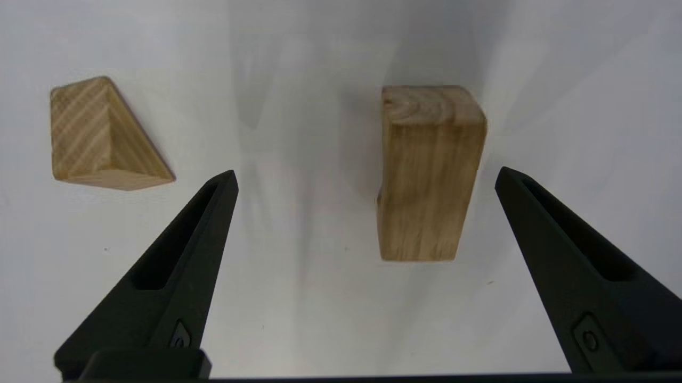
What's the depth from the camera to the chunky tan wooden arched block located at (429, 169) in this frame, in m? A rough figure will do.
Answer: 0.11
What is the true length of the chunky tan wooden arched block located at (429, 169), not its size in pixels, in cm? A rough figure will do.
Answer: 7
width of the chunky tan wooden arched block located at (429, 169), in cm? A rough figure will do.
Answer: 3
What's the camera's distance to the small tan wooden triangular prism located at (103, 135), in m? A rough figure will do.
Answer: 0.12
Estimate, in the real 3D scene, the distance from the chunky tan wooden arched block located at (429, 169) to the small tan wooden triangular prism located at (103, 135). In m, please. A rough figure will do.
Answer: 0.11
